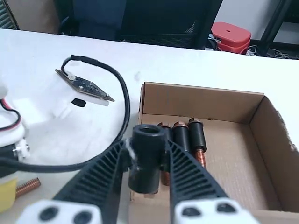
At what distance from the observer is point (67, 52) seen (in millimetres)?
381

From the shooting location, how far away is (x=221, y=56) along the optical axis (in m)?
0.416

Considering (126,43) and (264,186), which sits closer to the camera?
(264,186)

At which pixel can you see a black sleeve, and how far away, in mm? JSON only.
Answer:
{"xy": [146, 156], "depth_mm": 122}

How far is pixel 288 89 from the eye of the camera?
1.153 ft

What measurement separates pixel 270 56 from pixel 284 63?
4.959ft

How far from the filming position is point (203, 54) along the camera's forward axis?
0.414 m

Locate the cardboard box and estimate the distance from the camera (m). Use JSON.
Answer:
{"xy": [201, 100], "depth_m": 0.261}

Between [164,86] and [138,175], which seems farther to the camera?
[164,86]

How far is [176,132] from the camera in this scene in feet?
0.781

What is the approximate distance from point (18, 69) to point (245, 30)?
123.5cm

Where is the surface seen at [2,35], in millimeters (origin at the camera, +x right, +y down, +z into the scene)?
(-297, -149, 409)

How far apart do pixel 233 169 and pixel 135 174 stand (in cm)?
14.3

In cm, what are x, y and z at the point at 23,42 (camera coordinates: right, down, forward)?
(-24.4, -13.0, 39.3)

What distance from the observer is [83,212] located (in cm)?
7.3

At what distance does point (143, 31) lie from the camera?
58.9cm

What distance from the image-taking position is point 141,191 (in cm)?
12.8

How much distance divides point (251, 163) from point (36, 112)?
0.265 metres

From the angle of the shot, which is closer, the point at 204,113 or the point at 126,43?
the point at 204,113
